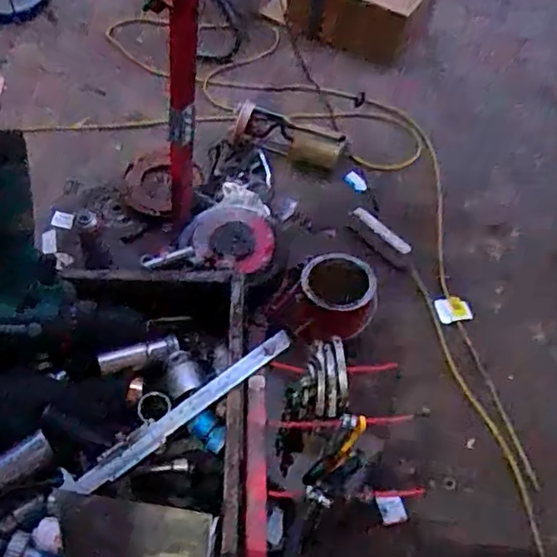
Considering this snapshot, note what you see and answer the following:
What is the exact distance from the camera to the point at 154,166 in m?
1.552

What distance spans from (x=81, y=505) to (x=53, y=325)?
0.536ft

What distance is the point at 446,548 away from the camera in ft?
3.941

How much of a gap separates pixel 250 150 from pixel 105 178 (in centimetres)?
40.9

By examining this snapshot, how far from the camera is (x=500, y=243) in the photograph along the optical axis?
157.0 cm

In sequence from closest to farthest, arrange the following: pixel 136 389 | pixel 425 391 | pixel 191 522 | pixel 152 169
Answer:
pixel 191 522 → pixel 136 389 → pixel 425 391 → pixel 152 169

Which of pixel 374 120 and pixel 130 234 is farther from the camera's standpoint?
pixel 374 120

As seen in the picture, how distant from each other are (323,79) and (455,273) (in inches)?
27.70

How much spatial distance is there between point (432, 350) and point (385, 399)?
0.169 meters

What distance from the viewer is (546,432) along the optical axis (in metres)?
1.523

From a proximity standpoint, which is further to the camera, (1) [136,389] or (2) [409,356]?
(2) [409,356]

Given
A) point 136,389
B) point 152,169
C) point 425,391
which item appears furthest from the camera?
point 152,169

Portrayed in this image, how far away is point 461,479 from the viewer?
1.224 meters

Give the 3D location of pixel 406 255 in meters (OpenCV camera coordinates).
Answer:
(0.308, -0.051, 1.533)

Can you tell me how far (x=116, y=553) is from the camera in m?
0.411

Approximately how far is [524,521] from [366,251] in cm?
70.8

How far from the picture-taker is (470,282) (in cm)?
156.7

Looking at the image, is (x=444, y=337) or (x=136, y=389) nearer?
(x=136, y=389)

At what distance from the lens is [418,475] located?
1.244m

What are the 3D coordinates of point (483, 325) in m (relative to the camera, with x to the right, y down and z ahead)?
(0.509, 0.126, 1.589)

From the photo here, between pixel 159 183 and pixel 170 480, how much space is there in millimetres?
1159

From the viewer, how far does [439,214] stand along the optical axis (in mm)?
1531

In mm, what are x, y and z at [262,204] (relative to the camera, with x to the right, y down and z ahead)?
(-46, -178, 1477)
